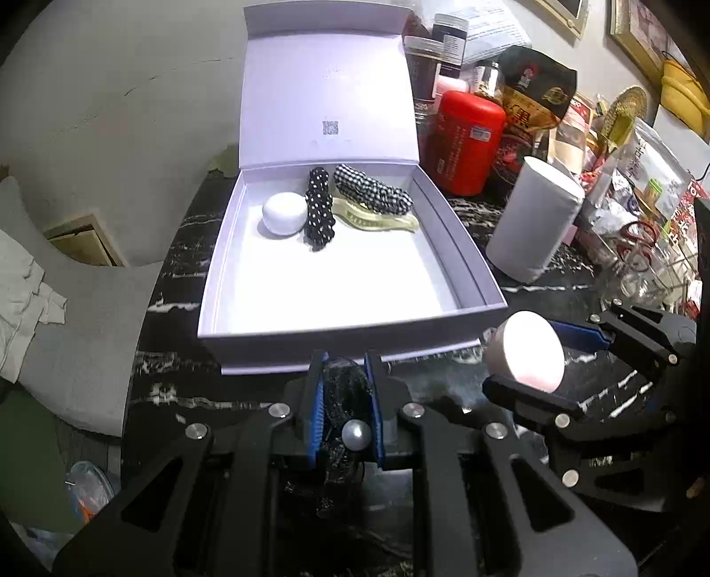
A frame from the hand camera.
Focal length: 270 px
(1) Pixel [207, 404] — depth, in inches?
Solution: 7
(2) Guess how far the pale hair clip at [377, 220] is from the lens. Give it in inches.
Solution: 12
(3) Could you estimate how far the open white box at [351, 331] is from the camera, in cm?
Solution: 17
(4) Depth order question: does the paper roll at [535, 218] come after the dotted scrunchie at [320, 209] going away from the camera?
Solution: no
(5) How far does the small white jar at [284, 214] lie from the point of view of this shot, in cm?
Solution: 27
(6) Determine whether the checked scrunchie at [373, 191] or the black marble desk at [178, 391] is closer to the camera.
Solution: black marble desk
